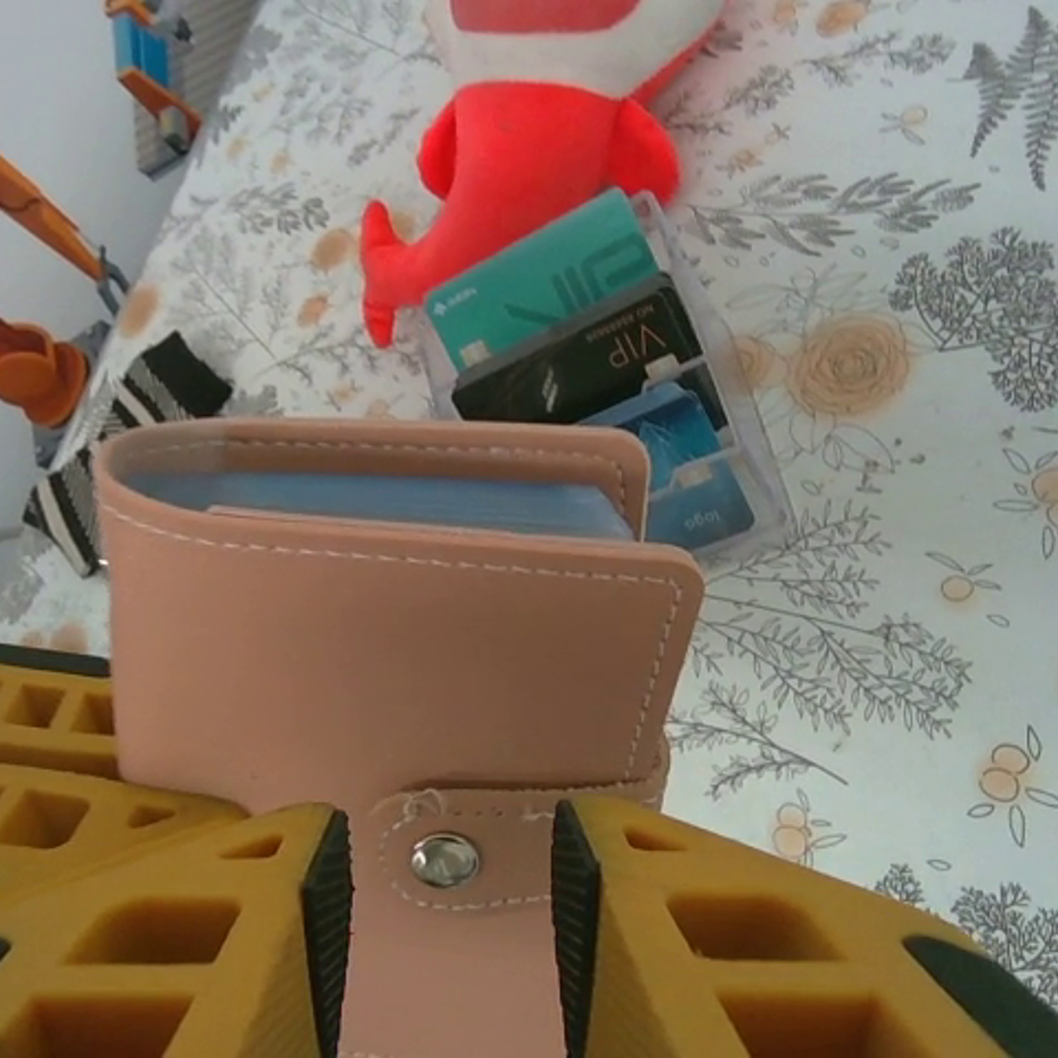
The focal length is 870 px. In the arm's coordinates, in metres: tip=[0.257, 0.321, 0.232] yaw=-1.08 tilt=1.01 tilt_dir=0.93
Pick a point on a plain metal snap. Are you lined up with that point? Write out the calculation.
Plain metal snap: pixel (441, 858)
Going straight down, the gripper lands at: (861, 883)
Error right in the picture: about -0.017 m
Error up in the picture: about 0.000 m
Picture right, in the arm's axes = (cos(yaw), sin(yaw)) = (cos(-1.08), sin(-1.08)) = (0.471, -0.882)
Picture up, in the arm's axes = (-sin(yaw), cos(yaw)) = (0.882, 0.471)
Move = error right * picture right + error up * picture up = -0.017 * (0.471, -0.882) + 0.000 * (0.882, 0.471) = (-0.008, 0.015) m
Target = tip + move = (0.257, 0.321) + (-0.008, 0.015) = (0.249, 0.336) m
Length of the move = sqrt((-0.008)^2 + 0.015^2) = 0.017 m
Lined up (within 0.02 m)? 0.017 < 0.02, so yes
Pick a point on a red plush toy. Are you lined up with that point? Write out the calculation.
Red plush toy: pixel (545, 126)
Going straight down, the gripper lands at: (861, 883)
Error right in the picture: about -0.056 m
Error up in the picture: about 0.285 m
Picture right, in the arm's axes = (cos(yaw), sin(yaw)) = (cos(-1.08), sin(-1.08)) = (0.471, -0.882)
Picture up, in the arm's axes = (-sin(yaw), cos(yaw)) = (0.882, 0.471)
Move = error right * picture right + error up * picture up = -0.056 * (0.471, -0.882) + 0.285 * (0.882, 0.471) = (0.225, 0.184) m
Target = tip + move = (0.257, 0.321) + (0.225, 0.184) = (0.482, 0.505) m
Length of the move = sqrt(0.225^2 + 0.184^2) = 0.291 m
Lined up (within 0.02 m)? 0.291 >= 0.02, so no
